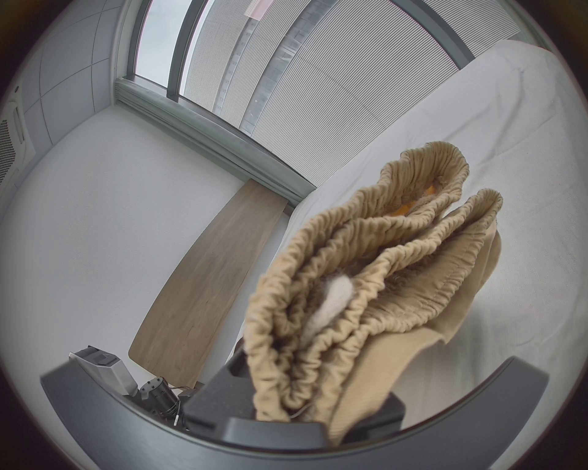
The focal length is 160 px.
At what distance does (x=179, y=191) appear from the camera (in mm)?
982

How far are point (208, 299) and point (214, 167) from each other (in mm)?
1058

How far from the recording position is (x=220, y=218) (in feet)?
3.38

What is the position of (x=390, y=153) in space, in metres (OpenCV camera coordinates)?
(0.379, -0.324, 0.521)

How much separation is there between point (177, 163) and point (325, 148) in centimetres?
116.7

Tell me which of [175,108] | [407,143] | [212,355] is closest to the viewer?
[407,143]

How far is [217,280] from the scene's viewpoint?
86.1 centimetres

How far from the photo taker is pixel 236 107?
96.1cm

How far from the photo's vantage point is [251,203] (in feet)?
3.91

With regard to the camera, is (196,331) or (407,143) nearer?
(407,143)

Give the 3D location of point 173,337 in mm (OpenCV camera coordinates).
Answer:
(-629, 529, 617)

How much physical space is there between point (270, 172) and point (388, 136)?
2.743ft

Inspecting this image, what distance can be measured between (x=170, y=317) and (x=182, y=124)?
139.8 centimetres

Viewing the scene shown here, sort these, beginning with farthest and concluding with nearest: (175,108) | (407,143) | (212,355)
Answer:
(175,108) → (212,355) → (407,143)

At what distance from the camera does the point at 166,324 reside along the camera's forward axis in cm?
63.1

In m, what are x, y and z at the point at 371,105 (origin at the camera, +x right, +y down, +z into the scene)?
(0.454, -0.758, 0.705)

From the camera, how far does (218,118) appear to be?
105.4 centimetres

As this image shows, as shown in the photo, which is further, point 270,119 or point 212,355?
point 270,119

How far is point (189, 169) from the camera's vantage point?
109.1 cm

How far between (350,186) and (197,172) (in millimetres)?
1168

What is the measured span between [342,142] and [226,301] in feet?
4.03

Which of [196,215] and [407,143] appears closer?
[407,143]

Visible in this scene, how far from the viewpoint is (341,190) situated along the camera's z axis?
73.7 cm
